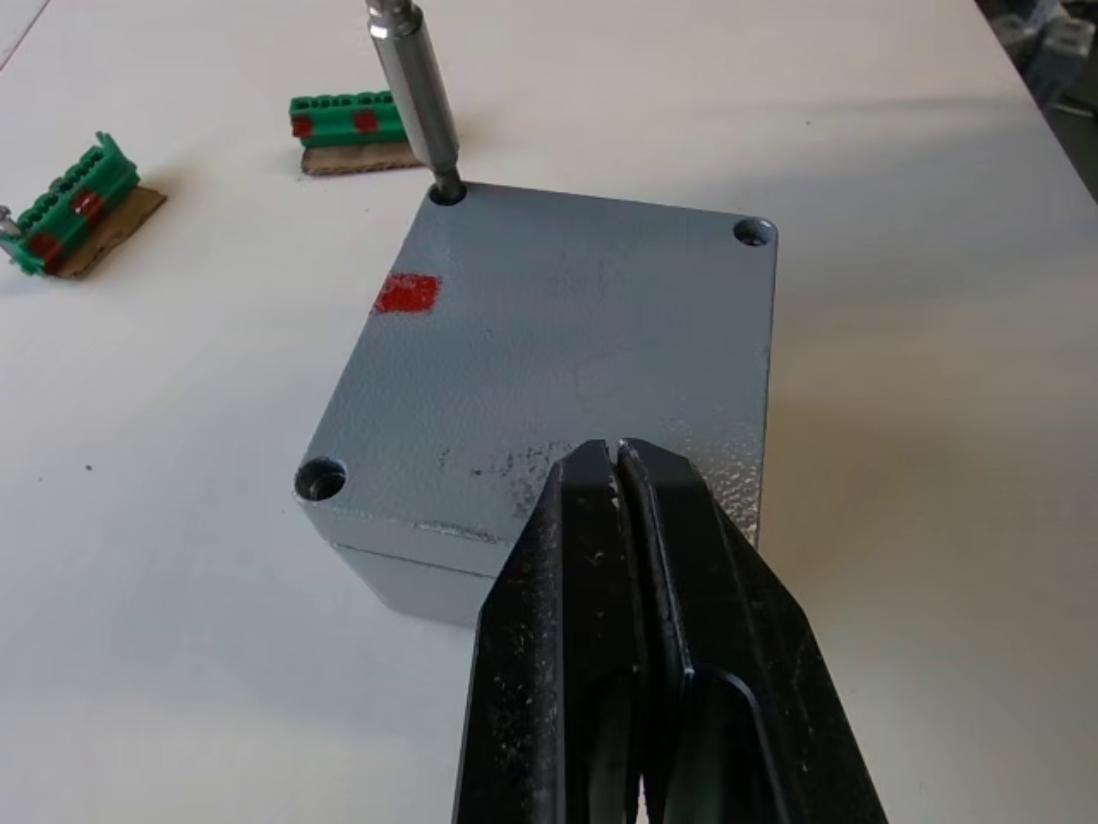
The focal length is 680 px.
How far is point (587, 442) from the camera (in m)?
0.10
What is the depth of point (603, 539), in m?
0.07
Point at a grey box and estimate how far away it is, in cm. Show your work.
Location: (546, 321)
Opposite edges: (337, 387), (762, 438)
Apparent size = sqrt((762 - 337)^2 + (438 - 387)^2) = 428 px
Real size: about 7.0 cm
Distance = focal length * real size / apparent size = 680 * 7.0 / 428 = 11.1 cm
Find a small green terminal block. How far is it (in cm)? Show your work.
Location: (330, 119)
Opposite edges: (346, 95), (349, 145)
Apparent size = sqrt((349 - 346)^2 + (145 - 95)^2) = 50 px
Real size: about 1.6 cm
Distance = focal length * real size / apparent size = 680 * 1.6 / 50 = 21.8 cm
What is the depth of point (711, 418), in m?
0.11
